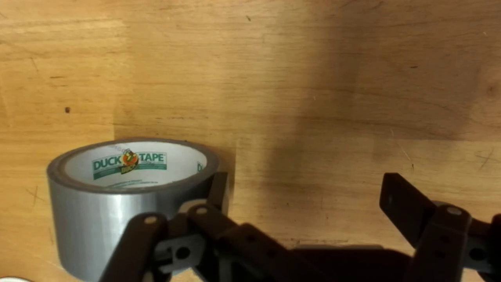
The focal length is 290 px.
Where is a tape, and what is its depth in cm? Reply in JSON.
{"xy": [119, 179], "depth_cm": 19.5}
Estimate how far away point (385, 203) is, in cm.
15.6
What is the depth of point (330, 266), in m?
0.087
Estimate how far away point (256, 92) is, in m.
0.192
